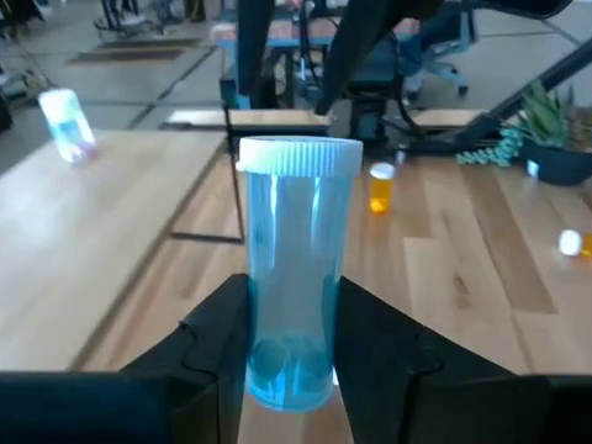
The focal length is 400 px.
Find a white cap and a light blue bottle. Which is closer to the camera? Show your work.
White cap: at (569, 238), depth ≈ 42.6 cm
Light blue bottle: at (300, 168), depth ≈ 8.5 cm
Depths: 8.5 < 42.6
Closer to the camera: light blue bottle
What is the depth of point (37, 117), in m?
3.238
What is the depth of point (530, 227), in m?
0.473
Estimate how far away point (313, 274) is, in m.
0.091
